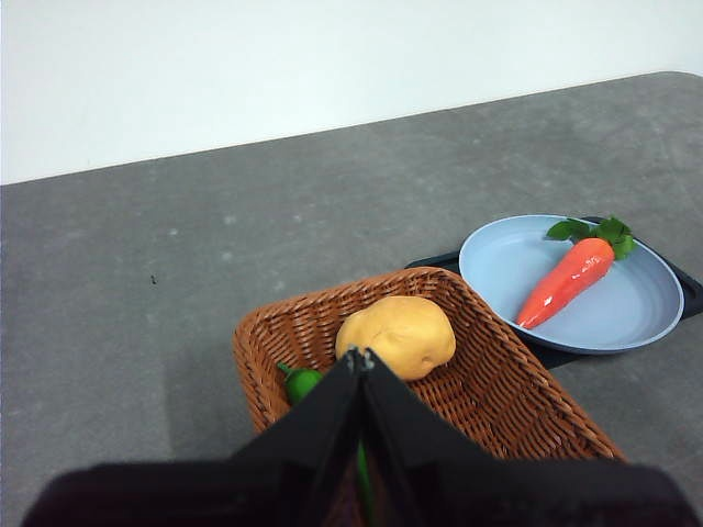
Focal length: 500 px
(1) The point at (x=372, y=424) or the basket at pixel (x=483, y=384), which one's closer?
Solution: The point at (x=372, y=424) is closer.
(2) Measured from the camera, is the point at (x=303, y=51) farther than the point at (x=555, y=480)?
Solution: Yes
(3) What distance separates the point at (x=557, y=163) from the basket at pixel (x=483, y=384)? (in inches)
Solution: Roughly 18.4 in in a straight line.
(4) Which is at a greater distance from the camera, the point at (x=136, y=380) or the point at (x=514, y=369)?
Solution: The point at (x=136, y=380), I'd say.
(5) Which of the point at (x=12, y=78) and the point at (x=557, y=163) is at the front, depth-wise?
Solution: The point at (x=12, y=78), I think.
